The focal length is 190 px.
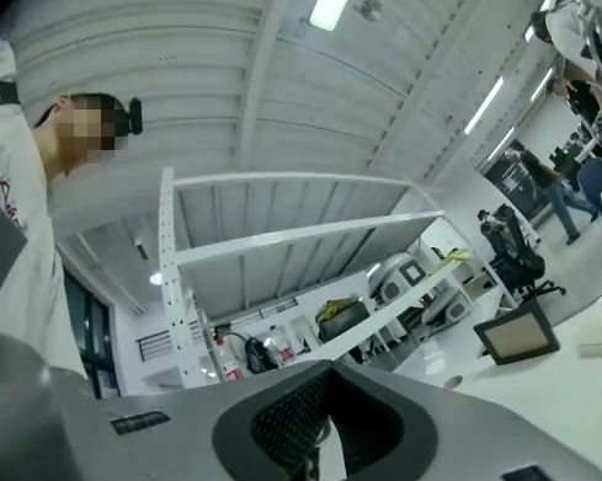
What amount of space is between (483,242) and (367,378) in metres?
5.380

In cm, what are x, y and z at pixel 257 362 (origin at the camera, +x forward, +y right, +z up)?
(67.8, -19.6, -49.6)

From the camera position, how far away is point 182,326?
0.394 metres

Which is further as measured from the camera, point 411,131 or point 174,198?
point 411,131

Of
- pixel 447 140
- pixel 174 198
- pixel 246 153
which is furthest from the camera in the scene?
pixel 447 140

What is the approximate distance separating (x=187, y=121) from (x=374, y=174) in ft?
8.205

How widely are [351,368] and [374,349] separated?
428.5 centimetres

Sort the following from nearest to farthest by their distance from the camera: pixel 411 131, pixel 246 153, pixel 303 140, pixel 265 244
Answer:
pixel 265 244 → pixel 246 153 → pixel 303 140 → pixel 411 131

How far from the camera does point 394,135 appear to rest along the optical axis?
2.267m

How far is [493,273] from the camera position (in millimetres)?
1036

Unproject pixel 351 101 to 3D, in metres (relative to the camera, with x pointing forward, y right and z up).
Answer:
(1.847, 0.505, 1.602)

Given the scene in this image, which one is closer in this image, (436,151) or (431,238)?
(436,151)

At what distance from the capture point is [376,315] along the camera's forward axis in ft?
1.769

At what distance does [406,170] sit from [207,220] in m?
3.622

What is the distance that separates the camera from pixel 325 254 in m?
0.994

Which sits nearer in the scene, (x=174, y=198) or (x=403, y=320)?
(x=174, y=198)

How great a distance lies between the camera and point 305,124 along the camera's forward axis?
1907 millimetres

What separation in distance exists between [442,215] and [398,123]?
63.21 inches

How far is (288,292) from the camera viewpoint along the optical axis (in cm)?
116.1

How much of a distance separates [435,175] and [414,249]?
9.788 ft

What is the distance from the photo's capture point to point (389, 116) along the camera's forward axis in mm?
2159

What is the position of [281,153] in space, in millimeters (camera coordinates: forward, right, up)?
(2066, -239, 987)

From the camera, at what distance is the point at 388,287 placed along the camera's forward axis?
3.282 feet
